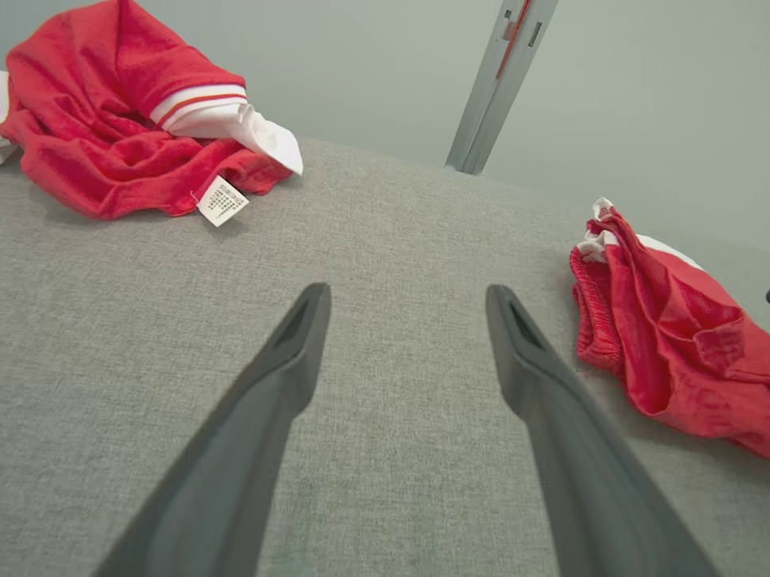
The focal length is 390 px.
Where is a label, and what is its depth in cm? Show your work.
Position in the image: (223, 201)
Opposite edges: (207, 217), (234, 188)
Apparent size = sqrt((234 - 207)^2 + (217 - 188)^2) = 40 px
True size ≈ 2.5 cm
Distance from the camera = focal length * true size / apparent size = 390 * 2.5 / 40 = 24.4 cm
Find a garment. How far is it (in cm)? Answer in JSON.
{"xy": [715, 379], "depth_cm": 20.8}
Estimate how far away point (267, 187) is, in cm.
29.7
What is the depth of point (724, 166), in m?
0.74
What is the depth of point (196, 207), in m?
0.26
